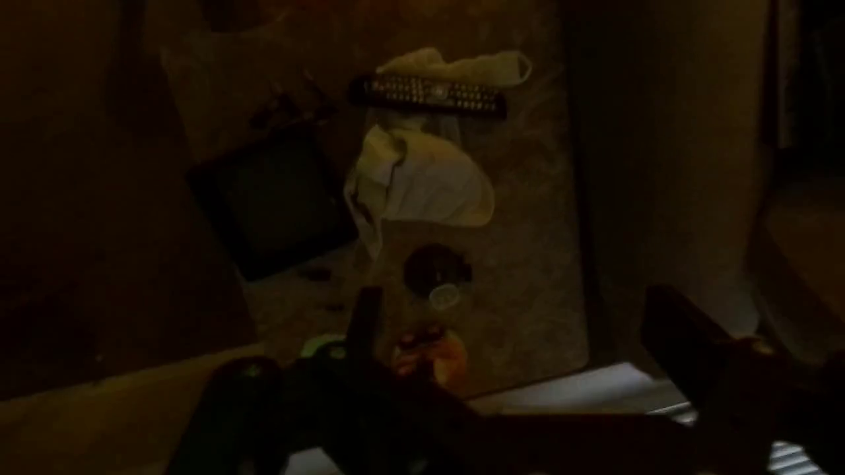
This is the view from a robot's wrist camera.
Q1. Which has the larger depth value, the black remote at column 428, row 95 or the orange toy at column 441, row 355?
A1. the orange toy

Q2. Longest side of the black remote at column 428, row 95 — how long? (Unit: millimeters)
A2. 204 millimeters

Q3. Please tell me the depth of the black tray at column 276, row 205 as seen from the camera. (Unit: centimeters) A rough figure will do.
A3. 69 centimeters

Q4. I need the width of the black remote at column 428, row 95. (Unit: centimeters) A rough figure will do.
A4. 4 centimeters

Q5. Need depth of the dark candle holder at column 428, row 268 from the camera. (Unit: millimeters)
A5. 744 millimeters

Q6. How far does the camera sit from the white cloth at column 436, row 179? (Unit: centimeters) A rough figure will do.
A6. 65 centimeters

